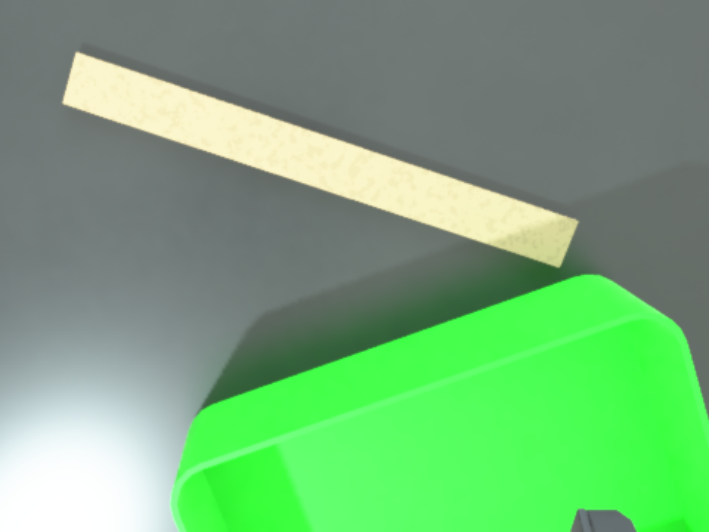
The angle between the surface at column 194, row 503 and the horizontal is 90 degrees.
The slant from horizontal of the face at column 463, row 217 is 0 degrees.
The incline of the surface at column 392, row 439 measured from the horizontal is 0 degrees.
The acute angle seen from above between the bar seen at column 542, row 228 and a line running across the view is 19 degrees.
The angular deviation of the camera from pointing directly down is 14 degrees.
